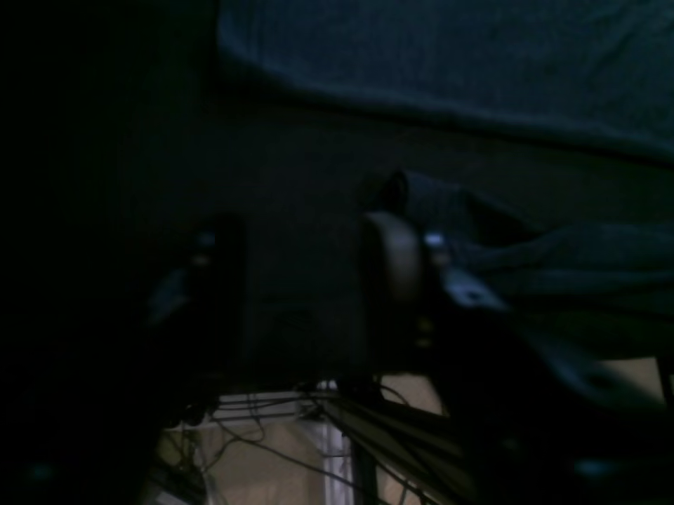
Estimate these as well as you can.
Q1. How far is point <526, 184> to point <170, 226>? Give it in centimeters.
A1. Around 17.5 cm.

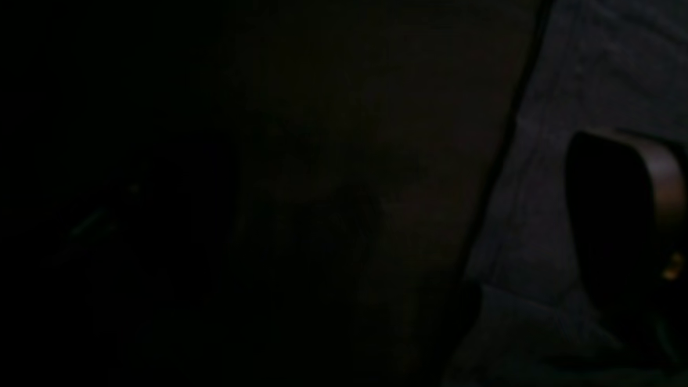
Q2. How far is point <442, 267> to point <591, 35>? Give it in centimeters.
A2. Around 14.9 cm.

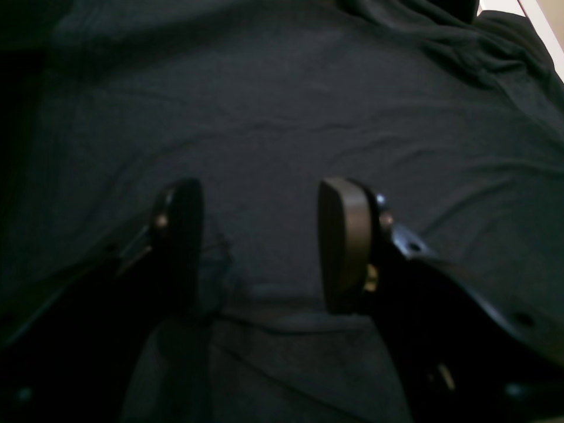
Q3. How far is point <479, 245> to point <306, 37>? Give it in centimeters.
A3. Around 28.0 cm.

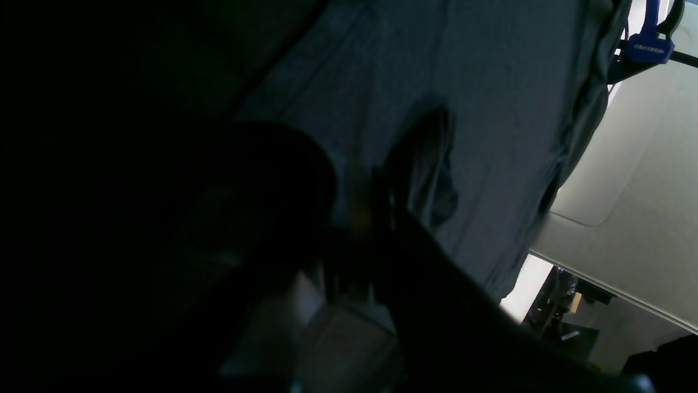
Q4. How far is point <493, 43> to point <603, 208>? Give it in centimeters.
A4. Around 68.6 cm.

